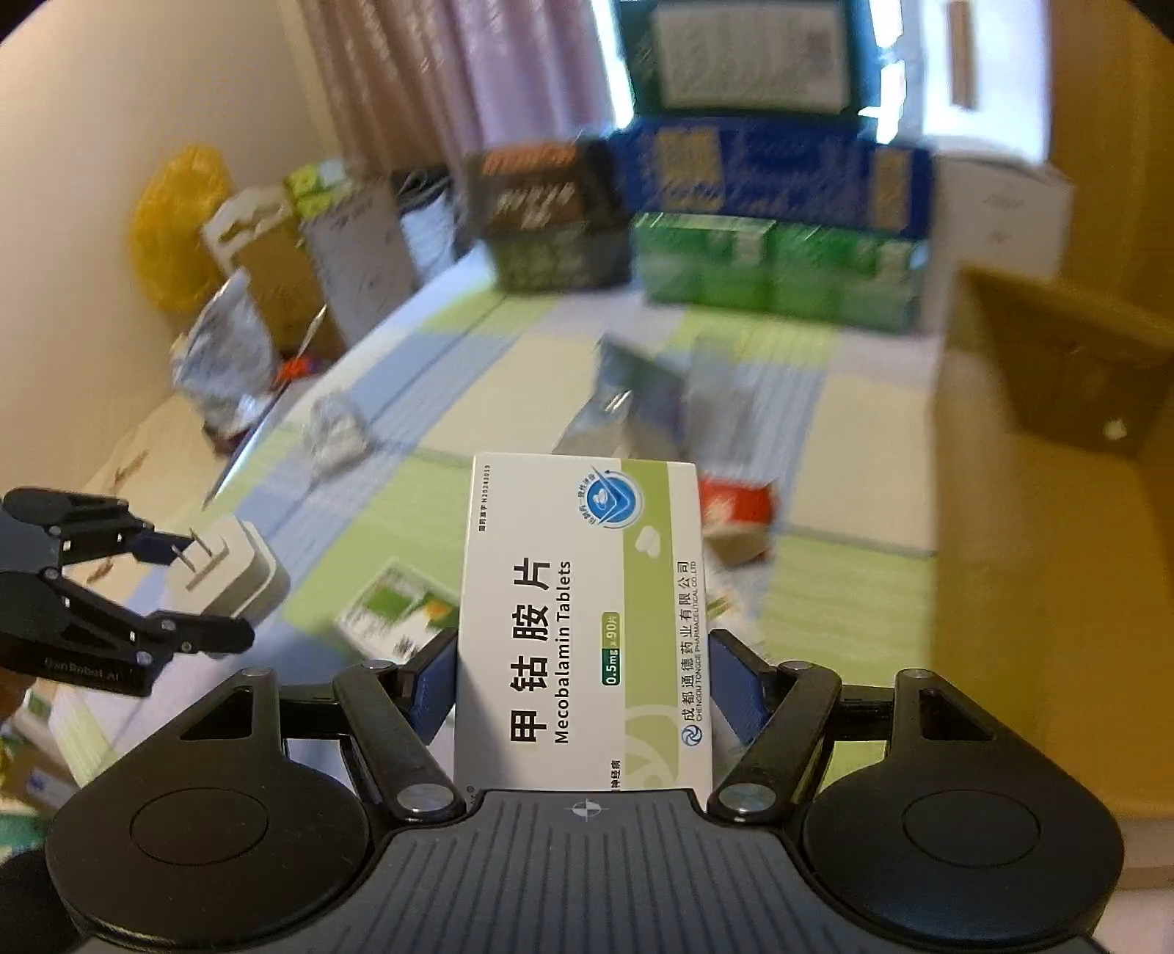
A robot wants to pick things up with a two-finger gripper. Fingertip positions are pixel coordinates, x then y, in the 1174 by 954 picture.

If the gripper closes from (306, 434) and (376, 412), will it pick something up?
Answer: Yes

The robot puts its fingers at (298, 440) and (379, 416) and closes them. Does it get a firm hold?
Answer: Yes

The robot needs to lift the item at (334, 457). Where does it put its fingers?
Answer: [[299, 455], [373, 414]]

